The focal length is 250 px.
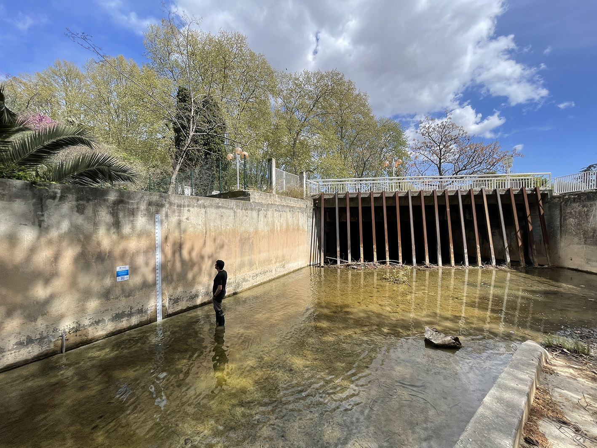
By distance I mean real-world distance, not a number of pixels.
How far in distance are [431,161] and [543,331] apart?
92.4 feet

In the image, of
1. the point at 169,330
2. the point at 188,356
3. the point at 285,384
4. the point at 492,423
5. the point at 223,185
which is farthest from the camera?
the point at 223,185

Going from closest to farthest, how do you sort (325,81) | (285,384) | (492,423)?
(492,423) → (285,384) → (325,81)

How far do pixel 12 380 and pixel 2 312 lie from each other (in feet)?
3.03

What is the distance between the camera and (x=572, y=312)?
20.2 ft

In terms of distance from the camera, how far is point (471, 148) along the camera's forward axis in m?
27.0

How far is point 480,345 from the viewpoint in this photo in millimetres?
4523

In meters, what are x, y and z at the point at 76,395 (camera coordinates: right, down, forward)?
(-2.80, 2.16, 3.16)

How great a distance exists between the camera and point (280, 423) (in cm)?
270

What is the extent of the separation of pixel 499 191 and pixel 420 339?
12103 millimetres

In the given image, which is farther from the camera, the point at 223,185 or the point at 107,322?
the point at 223,185

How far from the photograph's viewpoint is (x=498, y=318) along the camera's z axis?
5.82 metres

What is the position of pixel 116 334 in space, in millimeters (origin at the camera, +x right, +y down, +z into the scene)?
(-3501, 2136, 4836)

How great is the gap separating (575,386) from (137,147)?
22704 millimetres

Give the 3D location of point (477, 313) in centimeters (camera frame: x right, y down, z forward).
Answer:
(442, 221, 620)

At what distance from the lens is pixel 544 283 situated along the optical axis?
29.9 feet

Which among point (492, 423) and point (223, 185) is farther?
point (223, 185)

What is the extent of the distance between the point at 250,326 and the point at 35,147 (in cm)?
508

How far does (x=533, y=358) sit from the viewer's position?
10.0 feet

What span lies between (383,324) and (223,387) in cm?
362

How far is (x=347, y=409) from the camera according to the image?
9.58 feet

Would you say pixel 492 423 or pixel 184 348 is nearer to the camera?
pixel 492 423

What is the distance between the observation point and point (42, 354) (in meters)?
3.91
